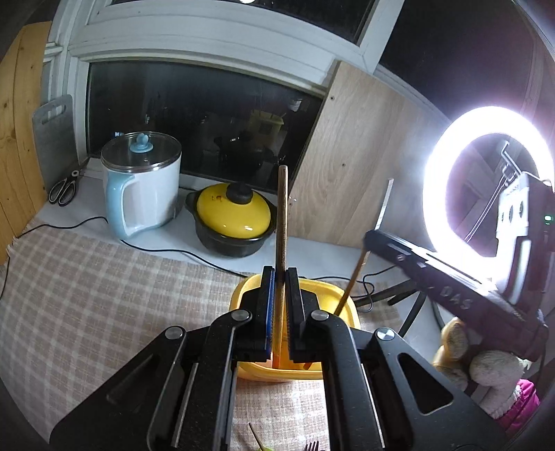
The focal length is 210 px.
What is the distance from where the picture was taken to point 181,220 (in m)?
0.432

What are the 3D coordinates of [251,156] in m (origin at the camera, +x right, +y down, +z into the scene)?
(-0.066, -0.157, 0.518)

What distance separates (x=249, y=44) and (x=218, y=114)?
0.614 ft

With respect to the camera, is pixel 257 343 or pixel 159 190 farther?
pixel 159 190

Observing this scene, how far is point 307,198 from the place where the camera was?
18.29 inches

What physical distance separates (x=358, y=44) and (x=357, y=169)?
283 millimetres

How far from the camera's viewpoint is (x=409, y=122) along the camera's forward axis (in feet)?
1.251

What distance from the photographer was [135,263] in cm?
31.1

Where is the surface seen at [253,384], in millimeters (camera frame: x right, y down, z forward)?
(-35, 235, 236)

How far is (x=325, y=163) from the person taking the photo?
42.4cm

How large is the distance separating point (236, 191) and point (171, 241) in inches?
6.45

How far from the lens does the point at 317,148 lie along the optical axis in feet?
1.328

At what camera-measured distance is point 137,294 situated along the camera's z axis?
0.272 meters

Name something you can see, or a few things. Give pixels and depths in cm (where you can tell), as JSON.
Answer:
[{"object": "yellow tub", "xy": [236, 297]}, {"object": "yellow-lidded pot", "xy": [232, 219], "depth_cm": 35.7}, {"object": "white kettle", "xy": [146, 187], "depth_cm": 30.8}, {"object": "ring light", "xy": [486, 194]}, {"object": "chopstick", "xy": [282, 222], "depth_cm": 11.1}, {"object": "checked cloth", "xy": [87, 295]}]

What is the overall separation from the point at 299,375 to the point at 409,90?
0.616 metres

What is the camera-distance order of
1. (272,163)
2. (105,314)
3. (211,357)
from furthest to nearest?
(272,163)
(105,314)
(211,357)

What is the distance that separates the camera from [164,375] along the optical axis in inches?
1.81

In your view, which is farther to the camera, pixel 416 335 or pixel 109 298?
pixel 416 335
